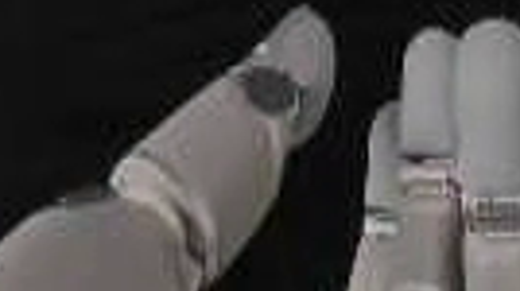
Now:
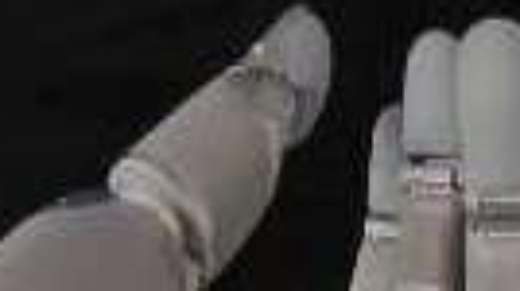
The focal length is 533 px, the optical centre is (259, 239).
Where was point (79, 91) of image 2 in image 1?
[97, 120]
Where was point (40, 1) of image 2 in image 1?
[60, 28]
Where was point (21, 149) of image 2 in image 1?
[38, 175]
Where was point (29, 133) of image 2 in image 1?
[46, 159]
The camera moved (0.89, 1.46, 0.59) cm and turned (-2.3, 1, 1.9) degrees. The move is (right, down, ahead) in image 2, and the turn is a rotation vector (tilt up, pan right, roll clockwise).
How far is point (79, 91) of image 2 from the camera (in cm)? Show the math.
Match in image 1: (97, 120)
Lens distortion: too large to triangulate
Depth by eye ≈ 94.0 cm
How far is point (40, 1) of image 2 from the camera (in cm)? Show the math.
Match in image 1: (60, 28)
Lens distortion: too large to triangulate
Depth by eye ≈ 106.3 cm
